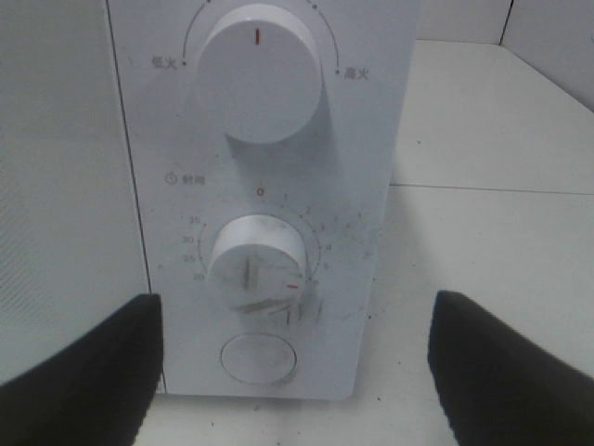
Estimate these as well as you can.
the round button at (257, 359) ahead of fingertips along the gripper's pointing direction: 8cm
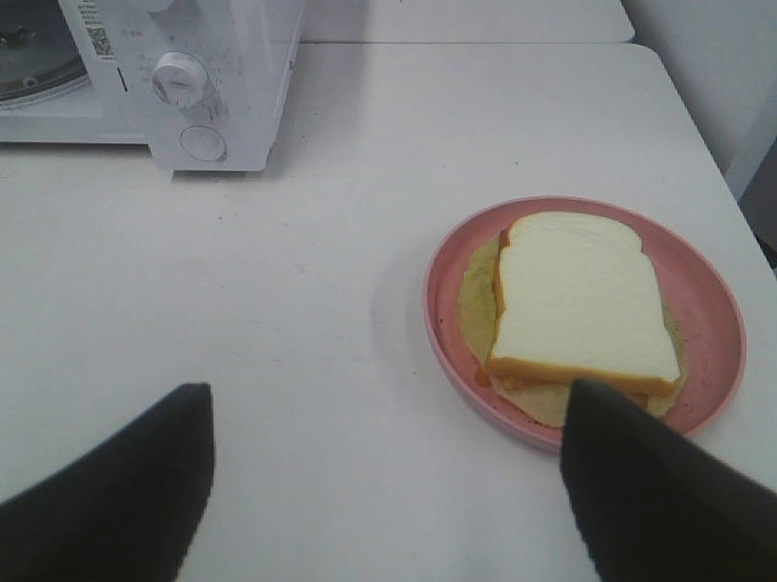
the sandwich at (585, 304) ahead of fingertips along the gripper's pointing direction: 24cm
